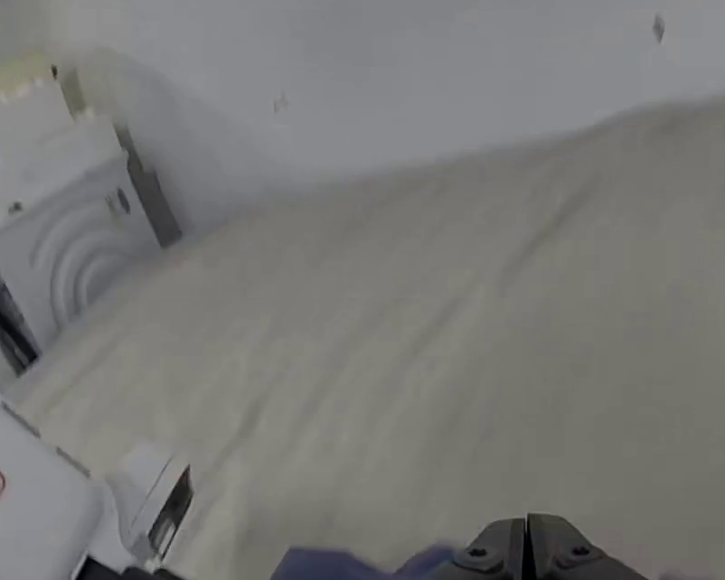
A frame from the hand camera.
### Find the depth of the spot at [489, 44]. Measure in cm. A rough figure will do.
106 centimeters.

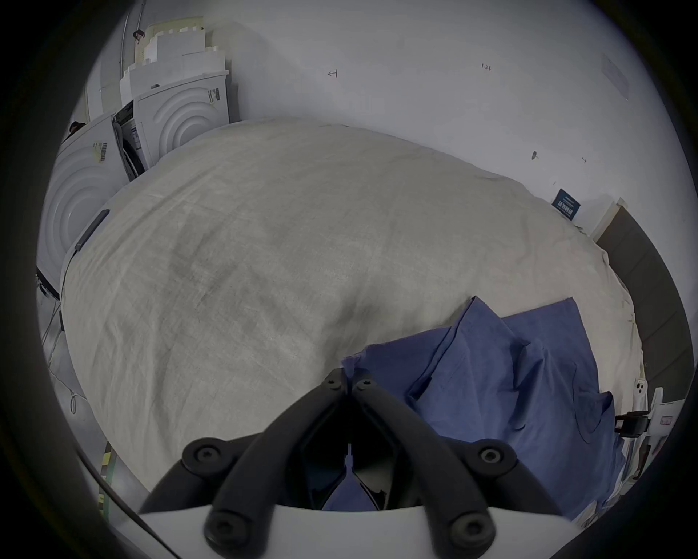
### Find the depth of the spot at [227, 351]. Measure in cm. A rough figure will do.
17 centimeters.

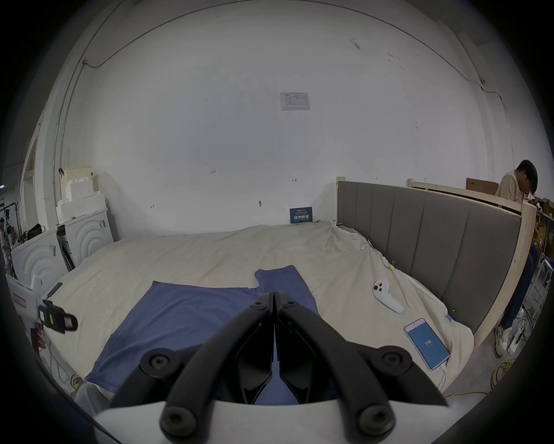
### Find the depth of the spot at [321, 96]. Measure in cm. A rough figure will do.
103 centimeters.

